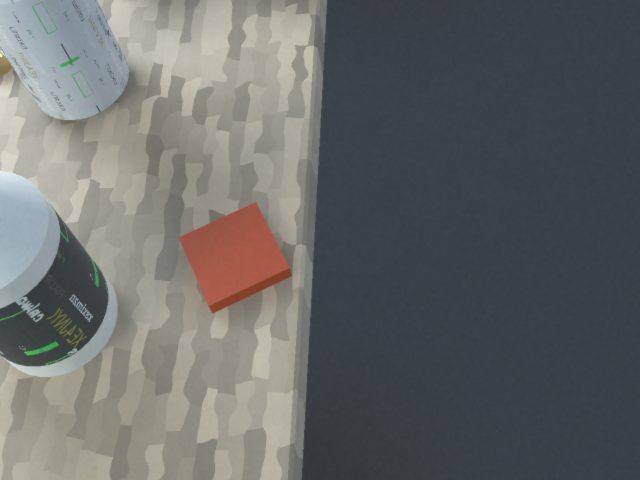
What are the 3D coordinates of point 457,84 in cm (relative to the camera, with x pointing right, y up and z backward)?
(23.5, 26.6, -152.0)

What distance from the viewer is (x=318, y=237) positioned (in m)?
1.41

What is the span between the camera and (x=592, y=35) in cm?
153.2

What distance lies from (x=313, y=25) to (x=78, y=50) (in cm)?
14.7

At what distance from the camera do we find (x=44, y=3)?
46.0 cm

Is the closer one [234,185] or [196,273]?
[196,273]

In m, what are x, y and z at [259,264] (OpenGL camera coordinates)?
(-0.032, -0.013, -0.467)

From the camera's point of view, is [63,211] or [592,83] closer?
[63,211]

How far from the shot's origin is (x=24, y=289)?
39.2cm

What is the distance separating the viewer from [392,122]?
59.04 inches

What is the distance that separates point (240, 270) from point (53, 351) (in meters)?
0.10

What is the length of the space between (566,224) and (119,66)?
97.0cm

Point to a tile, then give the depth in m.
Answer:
[235,257], 0.471 m

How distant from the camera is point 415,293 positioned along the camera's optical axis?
1.34 m

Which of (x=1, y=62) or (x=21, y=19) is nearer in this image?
(x=21, y=19)

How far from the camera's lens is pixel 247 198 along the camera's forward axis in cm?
50.0

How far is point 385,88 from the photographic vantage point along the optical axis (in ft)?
5.04

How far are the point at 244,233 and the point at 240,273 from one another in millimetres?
24
